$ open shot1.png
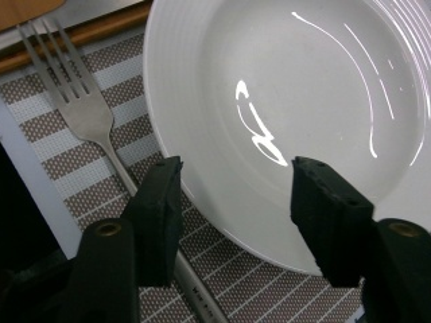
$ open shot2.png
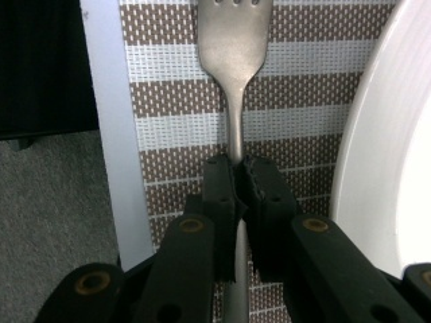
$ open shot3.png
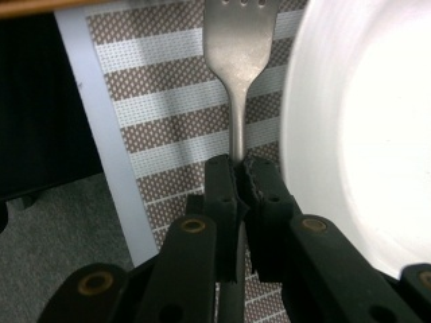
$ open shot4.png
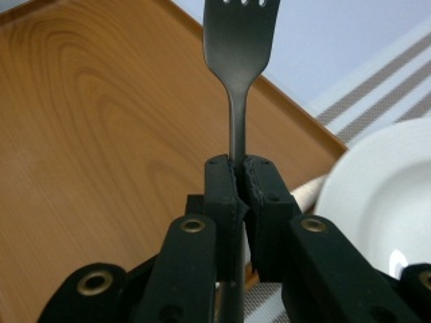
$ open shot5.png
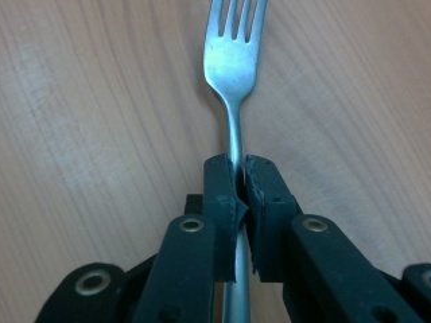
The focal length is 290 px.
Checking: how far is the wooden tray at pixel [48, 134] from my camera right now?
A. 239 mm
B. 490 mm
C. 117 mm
C.
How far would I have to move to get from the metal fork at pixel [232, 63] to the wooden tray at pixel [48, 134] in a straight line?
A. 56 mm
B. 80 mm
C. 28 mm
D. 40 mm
B.
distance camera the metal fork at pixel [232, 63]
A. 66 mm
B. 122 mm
B.
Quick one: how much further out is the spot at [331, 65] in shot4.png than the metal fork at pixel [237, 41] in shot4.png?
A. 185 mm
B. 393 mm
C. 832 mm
A.
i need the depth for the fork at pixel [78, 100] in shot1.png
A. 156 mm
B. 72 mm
A.
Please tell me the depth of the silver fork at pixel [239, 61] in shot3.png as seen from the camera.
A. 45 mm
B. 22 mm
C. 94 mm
C.
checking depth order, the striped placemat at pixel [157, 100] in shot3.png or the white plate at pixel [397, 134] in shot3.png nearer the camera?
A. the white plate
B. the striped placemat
B.
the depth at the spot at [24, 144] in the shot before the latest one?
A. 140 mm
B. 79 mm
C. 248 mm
C.
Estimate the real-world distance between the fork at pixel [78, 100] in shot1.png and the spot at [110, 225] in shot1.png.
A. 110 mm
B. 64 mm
A.
